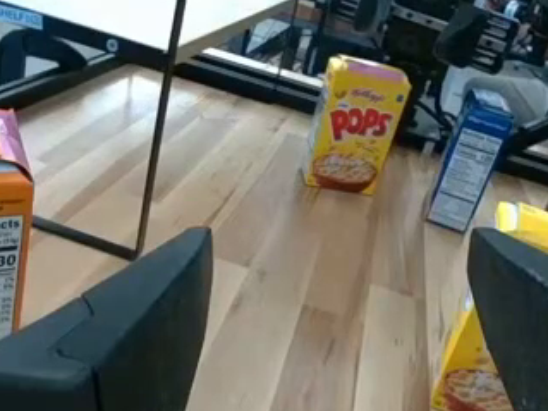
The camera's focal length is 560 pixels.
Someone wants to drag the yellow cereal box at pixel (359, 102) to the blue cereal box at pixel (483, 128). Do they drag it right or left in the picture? Right
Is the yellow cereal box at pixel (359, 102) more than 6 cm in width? Yep
